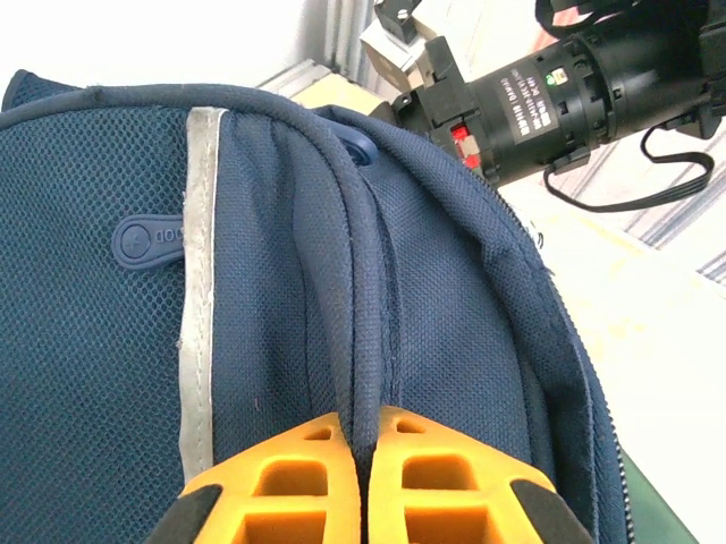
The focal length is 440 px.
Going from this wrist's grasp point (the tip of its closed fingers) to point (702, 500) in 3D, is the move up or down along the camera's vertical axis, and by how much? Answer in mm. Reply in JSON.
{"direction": "down", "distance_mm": 142}

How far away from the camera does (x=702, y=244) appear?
19.66 inches

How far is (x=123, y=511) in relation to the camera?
11.1 centimetres

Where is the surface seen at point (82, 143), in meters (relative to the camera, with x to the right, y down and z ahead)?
(-0.071, -0.032, 0.112)

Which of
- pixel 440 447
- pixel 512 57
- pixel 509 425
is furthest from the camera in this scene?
pixel 512 57

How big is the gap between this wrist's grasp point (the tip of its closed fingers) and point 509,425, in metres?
0.03

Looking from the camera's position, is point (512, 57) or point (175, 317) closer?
point (175, 317)

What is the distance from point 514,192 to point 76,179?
1.528ft

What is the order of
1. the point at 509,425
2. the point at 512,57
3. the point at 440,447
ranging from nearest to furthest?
the point at 440,447 < the point at 509,425 < the point at 512,57

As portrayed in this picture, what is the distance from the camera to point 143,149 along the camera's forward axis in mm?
110

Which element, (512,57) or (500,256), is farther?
(512,57)

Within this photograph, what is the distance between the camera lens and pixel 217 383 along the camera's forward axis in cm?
10.3

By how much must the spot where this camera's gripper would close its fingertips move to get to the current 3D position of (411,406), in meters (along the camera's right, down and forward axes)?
(0.011, -0.005, 0.001)

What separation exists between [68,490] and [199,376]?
0.05 metres

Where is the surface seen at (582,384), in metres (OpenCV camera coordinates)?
(0.046, 0.024, 0.089)

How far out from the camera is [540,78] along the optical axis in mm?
200

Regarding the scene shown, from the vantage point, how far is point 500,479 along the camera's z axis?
0.06 meters

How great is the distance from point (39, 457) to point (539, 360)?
0.417 ft

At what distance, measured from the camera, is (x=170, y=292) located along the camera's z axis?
110 mm

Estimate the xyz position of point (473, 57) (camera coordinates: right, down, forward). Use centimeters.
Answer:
(13.6, -25.1, 51.9)

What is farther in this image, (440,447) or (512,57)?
(512,57)

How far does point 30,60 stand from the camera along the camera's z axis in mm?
340

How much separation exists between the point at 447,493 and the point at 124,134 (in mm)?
109

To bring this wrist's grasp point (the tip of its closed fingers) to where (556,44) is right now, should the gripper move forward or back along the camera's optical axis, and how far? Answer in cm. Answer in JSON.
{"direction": "forward", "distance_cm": 11.3}

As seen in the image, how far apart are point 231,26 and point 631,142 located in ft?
1.52

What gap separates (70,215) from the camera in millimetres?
112

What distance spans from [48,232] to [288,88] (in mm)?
499
